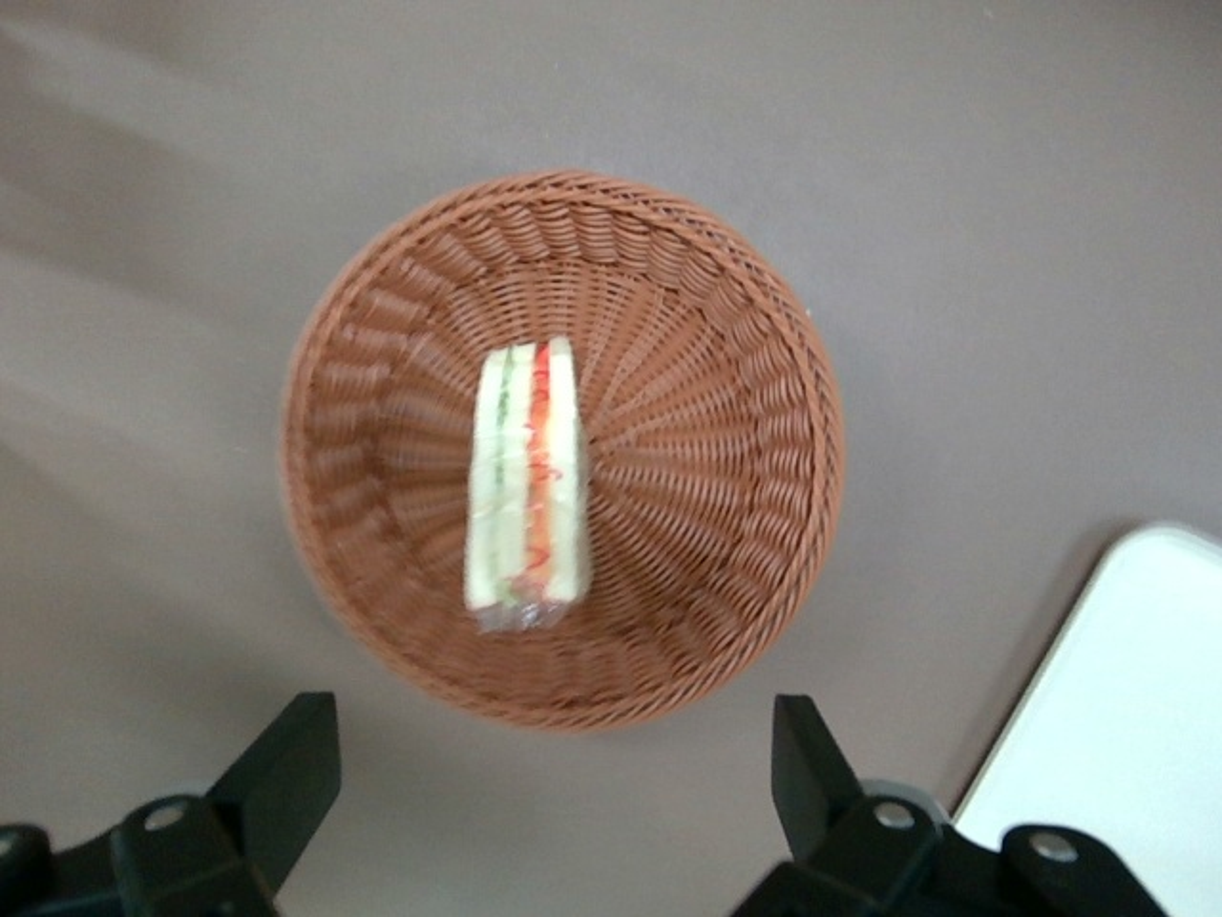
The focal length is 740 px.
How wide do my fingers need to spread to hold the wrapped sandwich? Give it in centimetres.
5.2

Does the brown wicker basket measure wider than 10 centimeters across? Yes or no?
yes

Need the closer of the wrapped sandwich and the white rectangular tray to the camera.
wrapped sandwich

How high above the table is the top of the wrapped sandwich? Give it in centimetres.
12.8

